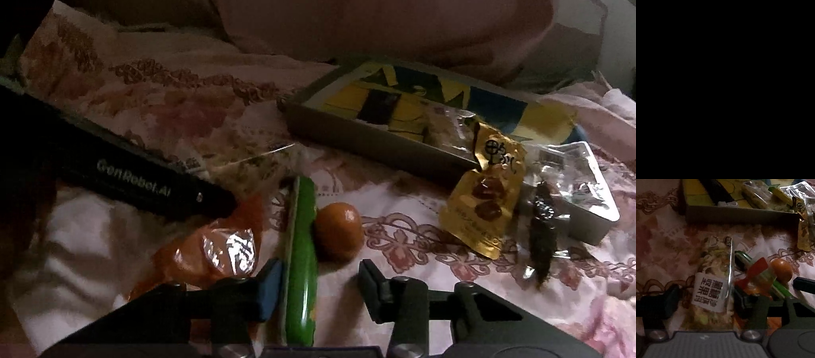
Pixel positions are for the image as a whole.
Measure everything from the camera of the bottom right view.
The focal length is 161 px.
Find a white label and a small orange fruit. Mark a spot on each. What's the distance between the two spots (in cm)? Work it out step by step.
White label: at (714, 278), depth ≈ 13.8 cm
Small orange fruit: at (782, 270), depth ≈ 17.8 cm
Gap in the image plane ≈ 8.6 cm
Depth gap = 17.8 - 13.8 = 4.0 cm
Straight-line distance = sqrt(gap in the image plane^2 + depth gap^2) = sqrt(8.6^2 + 4.0^2) = 9.5 cm
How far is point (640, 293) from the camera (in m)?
0.145
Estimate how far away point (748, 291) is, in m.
0.155
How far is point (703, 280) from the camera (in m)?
0.137
